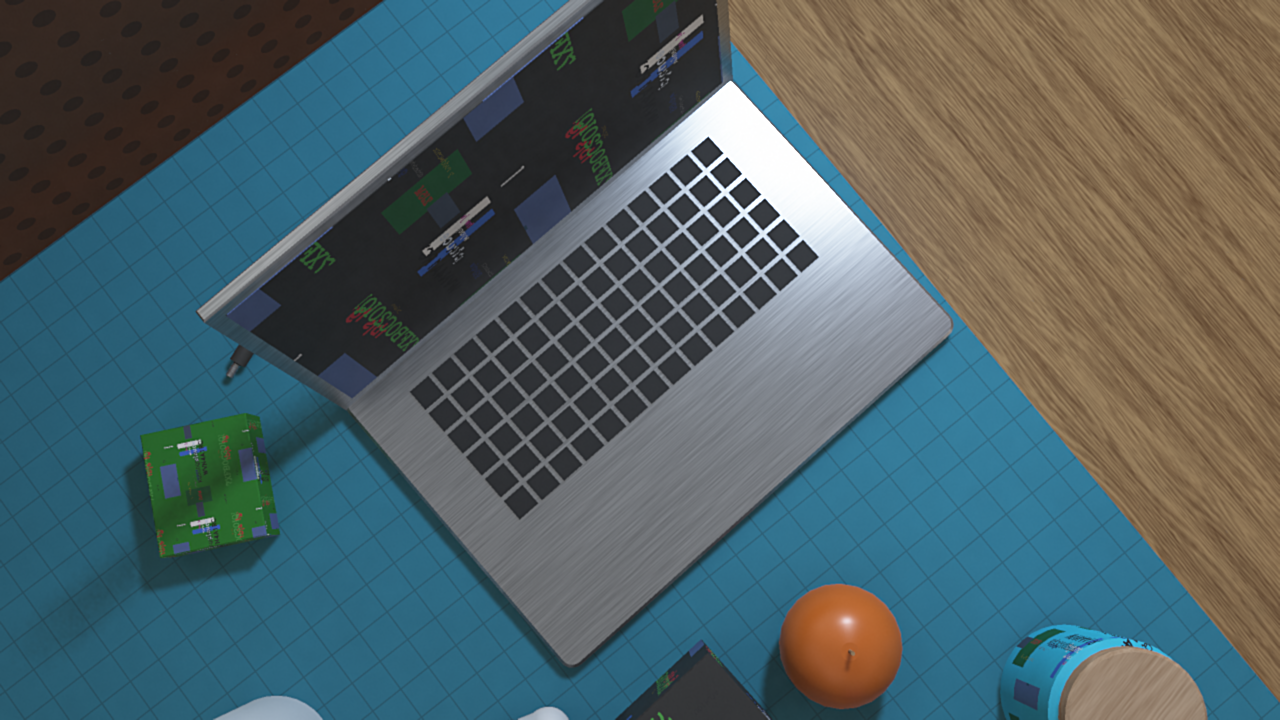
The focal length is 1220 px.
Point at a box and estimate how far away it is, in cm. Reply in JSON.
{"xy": [209, 485], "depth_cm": 77.6}
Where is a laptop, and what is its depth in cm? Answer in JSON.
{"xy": [590, 311], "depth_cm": 80.9}
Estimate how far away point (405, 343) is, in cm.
78.6
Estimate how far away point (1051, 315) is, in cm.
160.1
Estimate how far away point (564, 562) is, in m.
0.789
